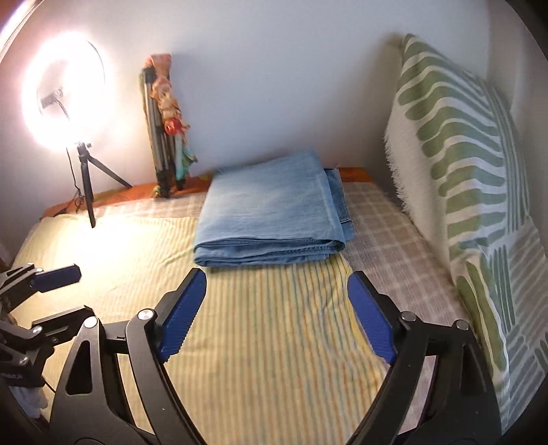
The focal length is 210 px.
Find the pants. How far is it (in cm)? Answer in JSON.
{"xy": [274, 212], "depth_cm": 35.3}
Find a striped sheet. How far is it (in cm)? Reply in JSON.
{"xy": [257, 342], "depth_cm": 22.7}
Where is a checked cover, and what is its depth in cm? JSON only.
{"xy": [384, 233], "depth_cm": 37.5}
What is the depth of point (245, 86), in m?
0.39
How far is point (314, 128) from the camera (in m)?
0.49
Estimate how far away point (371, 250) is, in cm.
34.3
